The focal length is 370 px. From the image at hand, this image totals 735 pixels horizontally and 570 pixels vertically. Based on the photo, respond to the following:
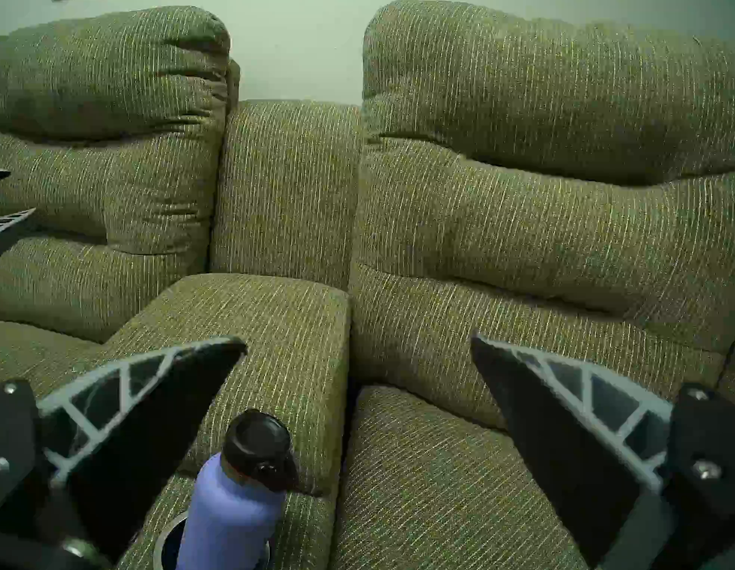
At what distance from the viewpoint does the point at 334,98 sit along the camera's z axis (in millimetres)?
916

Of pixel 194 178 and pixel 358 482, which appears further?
pixel 194 178

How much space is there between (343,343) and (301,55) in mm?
779

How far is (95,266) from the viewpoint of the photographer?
0.619 metres

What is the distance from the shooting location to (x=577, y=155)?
51.0 cm

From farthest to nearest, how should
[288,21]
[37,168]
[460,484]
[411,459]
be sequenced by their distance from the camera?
1. [288,21]
2. [37,168]
3. [411,459]
4. [460,484]

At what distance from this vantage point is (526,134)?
0.519 m

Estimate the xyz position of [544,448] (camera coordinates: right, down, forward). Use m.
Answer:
(0.041, 0.038, 0.083)

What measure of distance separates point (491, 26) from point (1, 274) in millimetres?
1045

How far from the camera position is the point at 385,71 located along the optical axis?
0.573 metres

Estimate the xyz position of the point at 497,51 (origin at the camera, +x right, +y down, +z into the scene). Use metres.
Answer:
(0.196, -0.342, 0.488)

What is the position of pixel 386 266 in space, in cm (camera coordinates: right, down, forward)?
(3.3, -3.0, 62.0)

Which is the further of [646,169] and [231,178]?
[231,178]

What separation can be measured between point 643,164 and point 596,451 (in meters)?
0.584

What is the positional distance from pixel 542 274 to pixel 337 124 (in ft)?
1.577

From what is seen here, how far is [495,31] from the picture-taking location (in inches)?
19.49

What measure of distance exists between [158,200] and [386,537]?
62.7 centimetres

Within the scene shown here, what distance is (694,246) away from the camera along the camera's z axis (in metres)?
0.426

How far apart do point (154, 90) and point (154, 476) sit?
0.702 meters

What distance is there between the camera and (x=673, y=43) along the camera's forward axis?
41.3 cm

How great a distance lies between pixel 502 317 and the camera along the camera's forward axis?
56.7cm

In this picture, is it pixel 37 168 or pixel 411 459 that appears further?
pixel 37 168

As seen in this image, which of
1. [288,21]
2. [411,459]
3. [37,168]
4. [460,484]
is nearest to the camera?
[460,484]
